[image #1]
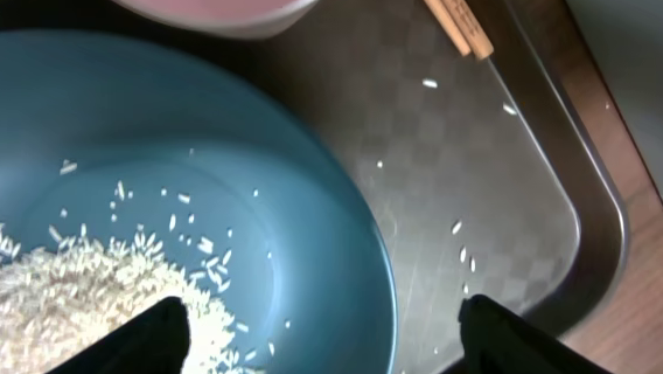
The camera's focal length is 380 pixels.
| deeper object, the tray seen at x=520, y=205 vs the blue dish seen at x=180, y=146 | The tray |
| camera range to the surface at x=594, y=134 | 18.7 cm |
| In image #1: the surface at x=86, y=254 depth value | 15.6 cm |
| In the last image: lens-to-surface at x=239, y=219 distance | 16.7 cm |
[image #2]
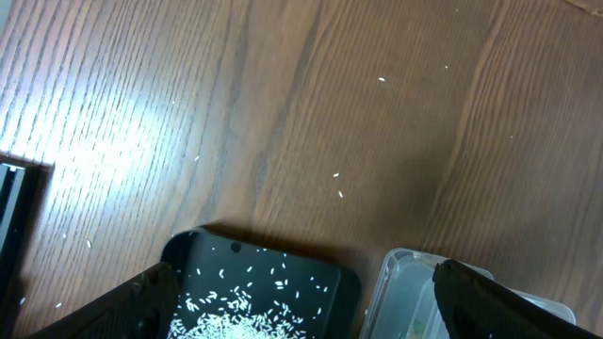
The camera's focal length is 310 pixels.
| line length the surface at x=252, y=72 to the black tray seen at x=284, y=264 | 20.0 cm |
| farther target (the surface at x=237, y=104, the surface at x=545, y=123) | The surface at x=545, y=123 |
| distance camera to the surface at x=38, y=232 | 28.2 cm |
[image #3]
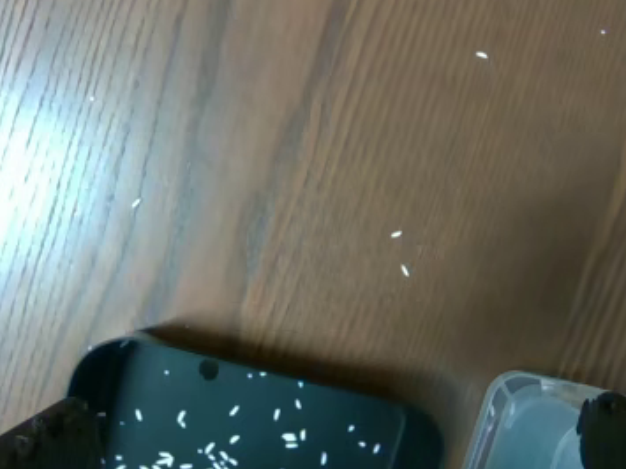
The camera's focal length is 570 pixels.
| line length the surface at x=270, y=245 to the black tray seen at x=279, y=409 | 9.1 cm |
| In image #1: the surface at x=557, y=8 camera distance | 17.1 cm |
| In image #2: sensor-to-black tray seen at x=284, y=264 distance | 31.9 cm |
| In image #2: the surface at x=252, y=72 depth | 30.8 cm |
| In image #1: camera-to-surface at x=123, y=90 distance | 13.0 cm |
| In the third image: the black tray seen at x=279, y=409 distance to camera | 32.1 cm |
